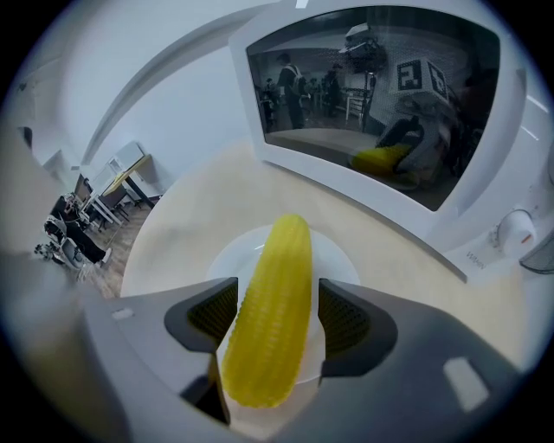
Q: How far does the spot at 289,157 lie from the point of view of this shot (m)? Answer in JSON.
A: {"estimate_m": 0.210}
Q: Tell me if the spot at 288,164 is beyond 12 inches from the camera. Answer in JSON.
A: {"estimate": false}
